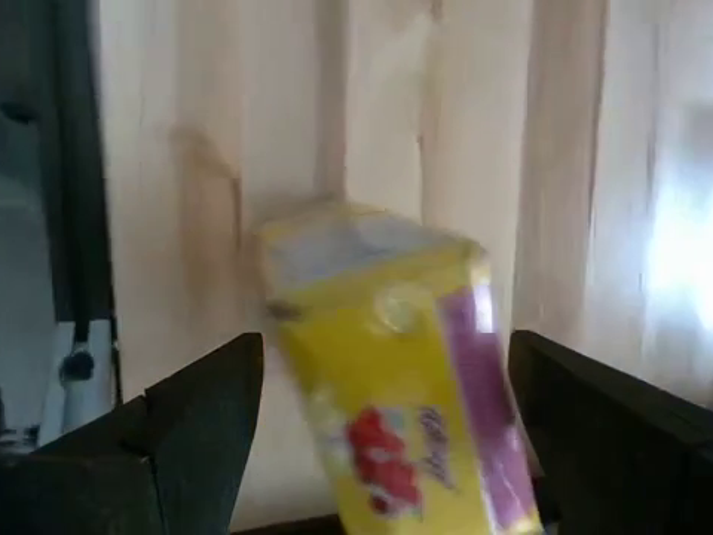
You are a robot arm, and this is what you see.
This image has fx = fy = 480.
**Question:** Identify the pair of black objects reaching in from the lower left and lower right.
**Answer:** Gripper fingers

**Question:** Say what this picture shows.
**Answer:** A blurry wrist-camera view of a yellow and purple carton between black gripper fingers, over a light wooden surface.

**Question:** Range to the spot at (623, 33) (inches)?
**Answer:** 9.3 inches.

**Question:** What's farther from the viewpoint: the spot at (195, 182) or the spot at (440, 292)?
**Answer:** The spot at (195, 182).

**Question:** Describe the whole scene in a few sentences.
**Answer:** A yellow carton with a purple side and a red picture on its front sits between two black gripper fingers. Behind it is a pale wooden surface made of planks, with a bright reflection on the right. Dark and grey equipment is partly visible along the left edge, and the image is somewhat blurry.

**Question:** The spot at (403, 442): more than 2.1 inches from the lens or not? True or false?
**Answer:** True.

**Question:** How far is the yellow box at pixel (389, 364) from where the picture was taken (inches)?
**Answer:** 3.8 inches.

